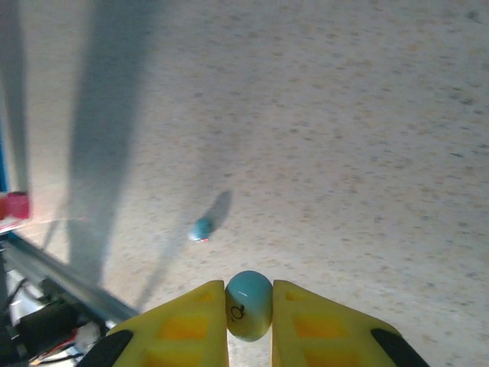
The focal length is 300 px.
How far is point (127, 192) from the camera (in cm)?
34.3
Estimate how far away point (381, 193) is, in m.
0.182
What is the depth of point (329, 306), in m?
0.073
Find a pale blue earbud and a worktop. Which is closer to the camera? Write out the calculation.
Pale blue earbud: at (249, 302), depth: about 8.2 cm
Worktop: at (344, 115), depth: about 18.9 cm
Comparison: 8.2 < 18.9
Closer to the camera: pale blue earbud
